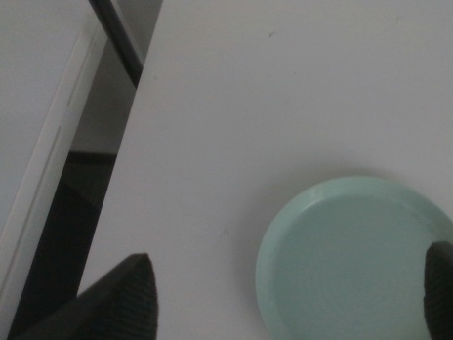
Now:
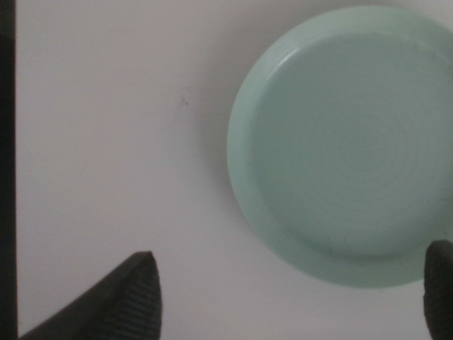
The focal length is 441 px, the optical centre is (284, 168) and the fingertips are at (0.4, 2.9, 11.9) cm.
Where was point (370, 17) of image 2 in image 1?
[369, 184]
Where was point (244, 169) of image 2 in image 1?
[267, 286]
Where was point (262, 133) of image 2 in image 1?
[284, 259]
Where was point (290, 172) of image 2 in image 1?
[303, 293]
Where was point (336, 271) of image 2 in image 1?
out of view
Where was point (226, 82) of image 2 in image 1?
[260, 219]
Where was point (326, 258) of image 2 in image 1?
out of view
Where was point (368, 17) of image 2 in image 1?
[367, 184]
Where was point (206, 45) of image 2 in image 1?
[249, 193]
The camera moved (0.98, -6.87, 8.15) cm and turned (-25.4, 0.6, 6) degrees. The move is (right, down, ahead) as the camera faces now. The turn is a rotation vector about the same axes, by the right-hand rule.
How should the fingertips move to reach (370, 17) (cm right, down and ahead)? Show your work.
Match in image 1: (369, 184)
Lens distortion: small
With the camera's turn undone = (369, 184) rotated by (25.4, -0.6, -6) degrees = (362, -32)
Disparity in y = -32 - 17 = -49 px
Pixels from centre = -32 - 168 = -200 px
Depth = (focal length × move down - pixels from centre × move ahead) / disparity = (441 × (-6.87) - (-200) × 8.15) / (-49) = (-3029.67 - (-1630)) / (-49) = -1399.67 / (-49) = 28.6 cm
Right of the camera = (x - centre x) × depth / focal length = (370 - 284) × 28.6 / 441 = 5.6 cm
Down from the camera = (y - centre y) × depth / focal length = (17 - 168) × 28.6 / 441 = -9.8 cm
Offset = (right, down, depth) - fingertips = (5.6, -9.8, 28.6) - (0.4, 2.9, 11.9) = (5.2, -12.7, 16.7) cm
Would closing now pinch that exact spot? no
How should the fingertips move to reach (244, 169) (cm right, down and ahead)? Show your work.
Match in image 1: (267, 286)
Lens distortion: small
With the camera's turn undone = (267, 286) rotated by (25.4, -0.6, -6) degrees = (265, 89)
Disparity in y = 89 - 169 = -80 px
Pixels from centre = 89 - 168 = -79 px
Depth = (focal length × move down - pixels from centre × move ahead) / disparity = (441 × (-6.87) - (-79) × 8.15) / (-80) = (-3029.67 - (-643.85)) / (-80) = -2385.82 / (-80) = 29.8 cm
Right of the camera = (x - centre x) × depth / focal length = (244 - 284) × 29.8 / 441 = -2.7 cm
Down from the camera = (y - centre y) × depth / focal length = (169 - 168) × 29.8 / 441 = 0.1 cm
Offset = (right, down, depth) - fingertips = (-2.7, 0.1, 29.8) - (0.4, 2.9, 11.9) = (-3.1, -2.8, 17.9) cm
Would closing now pinch that exact spot? no
